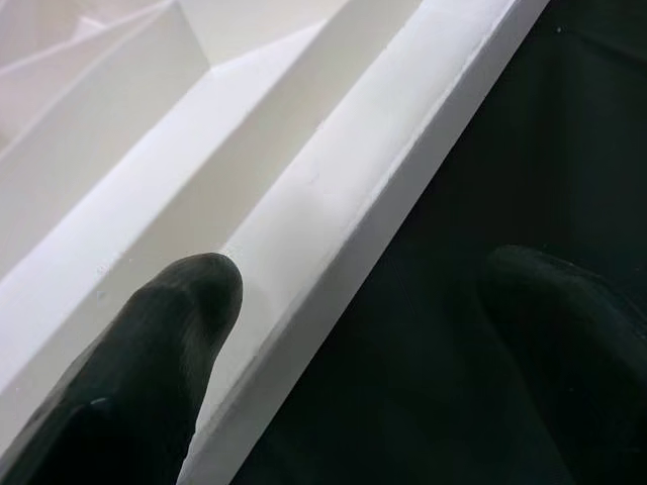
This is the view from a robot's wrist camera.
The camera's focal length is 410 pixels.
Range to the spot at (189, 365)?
I'd say 7 cm.
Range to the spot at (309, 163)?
I'd say 15 cm.
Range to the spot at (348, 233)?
I'd say 11 cm.
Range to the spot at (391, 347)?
I'd say 12 cm.
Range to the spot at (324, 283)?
I'd say 10 cm.
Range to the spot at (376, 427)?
I'd say 11 cm.
